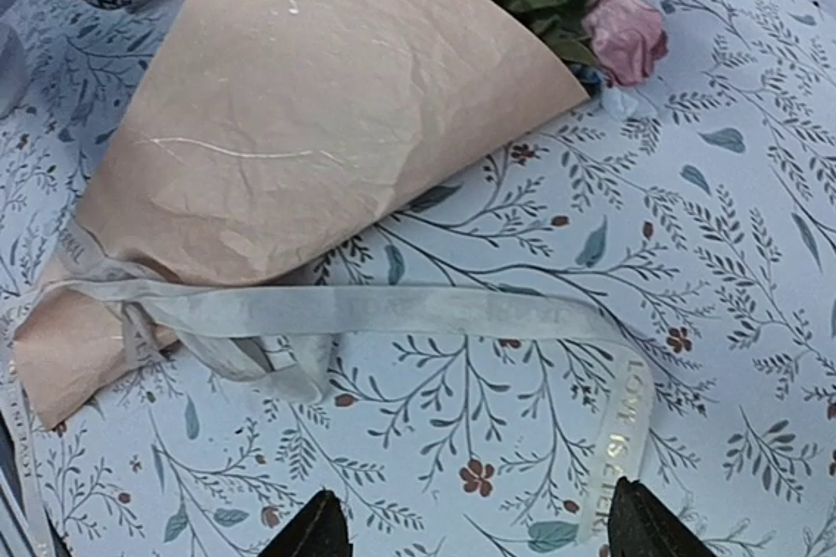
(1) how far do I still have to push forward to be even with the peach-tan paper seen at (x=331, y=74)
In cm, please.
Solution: 19.0 cm
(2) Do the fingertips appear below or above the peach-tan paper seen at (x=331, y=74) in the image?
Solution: below
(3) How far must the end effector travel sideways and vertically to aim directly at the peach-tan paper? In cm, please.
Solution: left: 7.2 cm; up: 7.0 cm
